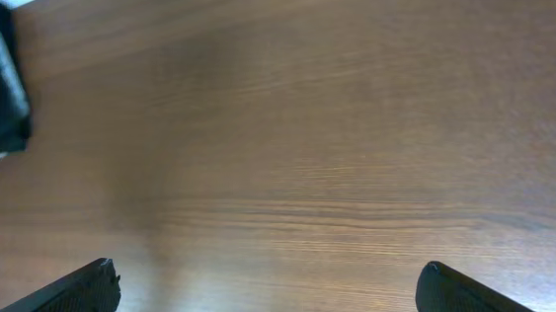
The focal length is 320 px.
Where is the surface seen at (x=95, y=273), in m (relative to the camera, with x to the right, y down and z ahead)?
(-0.048, 0.031, 0.081)

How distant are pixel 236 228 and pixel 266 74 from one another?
203 millimetres

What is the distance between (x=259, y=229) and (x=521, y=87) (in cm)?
31.9

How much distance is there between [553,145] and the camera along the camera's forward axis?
12.09 inches

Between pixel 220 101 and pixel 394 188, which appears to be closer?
pixel 394 188

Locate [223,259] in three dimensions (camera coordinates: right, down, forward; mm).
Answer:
(-72, 137, 421)

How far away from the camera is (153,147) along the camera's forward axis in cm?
47.0

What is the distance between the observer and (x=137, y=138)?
0.481 metres

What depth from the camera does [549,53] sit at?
312 millimetres

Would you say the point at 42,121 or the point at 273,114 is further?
the point at 42,121

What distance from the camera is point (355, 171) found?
36.8 centimetres

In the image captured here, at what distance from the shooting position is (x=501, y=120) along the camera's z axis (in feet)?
1.057

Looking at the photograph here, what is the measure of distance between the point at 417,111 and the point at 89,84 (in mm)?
502

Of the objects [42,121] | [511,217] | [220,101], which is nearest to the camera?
[511,217]

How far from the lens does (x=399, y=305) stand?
345mm

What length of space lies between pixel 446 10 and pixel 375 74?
9.5 centimetres

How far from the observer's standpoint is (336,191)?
374 millimetres

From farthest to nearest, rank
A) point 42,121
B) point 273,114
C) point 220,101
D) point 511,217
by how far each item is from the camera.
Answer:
point 42,121 → point 220,101 → point 273,114 → point 511,217

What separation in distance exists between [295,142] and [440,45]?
0.617 ft

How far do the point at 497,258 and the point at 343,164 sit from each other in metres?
0.176

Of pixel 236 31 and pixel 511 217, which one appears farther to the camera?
pixel 236 31

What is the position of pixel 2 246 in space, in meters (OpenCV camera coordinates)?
(-0.523, 0.171, 0.583)

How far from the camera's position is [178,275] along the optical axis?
44.4 centimetres
